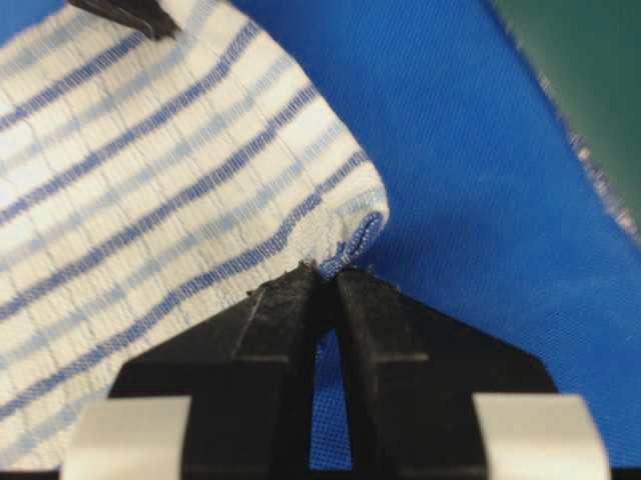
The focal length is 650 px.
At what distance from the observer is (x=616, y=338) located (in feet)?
0.65

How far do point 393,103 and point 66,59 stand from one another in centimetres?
10.4

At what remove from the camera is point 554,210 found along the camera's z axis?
0.678ft

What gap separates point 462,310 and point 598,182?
0.06 m

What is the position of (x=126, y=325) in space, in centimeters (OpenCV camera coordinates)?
(-5.4, 2.2, 18.6)

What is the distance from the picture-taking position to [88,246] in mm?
190

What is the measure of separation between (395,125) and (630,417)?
114mm

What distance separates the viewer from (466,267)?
20.1cm

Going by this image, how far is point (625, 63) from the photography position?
0.719ft

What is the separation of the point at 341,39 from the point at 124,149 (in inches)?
3.15

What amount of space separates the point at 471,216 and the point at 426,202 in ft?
0.05

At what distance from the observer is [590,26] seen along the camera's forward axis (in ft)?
0.73

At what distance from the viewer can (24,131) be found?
19.8cm

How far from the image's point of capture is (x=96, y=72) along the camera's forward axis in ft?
0.66

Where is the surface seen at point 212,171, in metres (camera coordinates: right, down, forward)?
(-0.031, -0.023, 0.193)

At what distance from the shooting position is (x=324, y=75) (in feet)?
0.70

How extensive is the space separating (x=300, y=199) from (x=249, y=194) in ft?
0.05

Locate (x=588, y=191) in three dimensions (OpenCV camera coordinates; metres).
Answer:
(0.087, -0.019, 0.209)
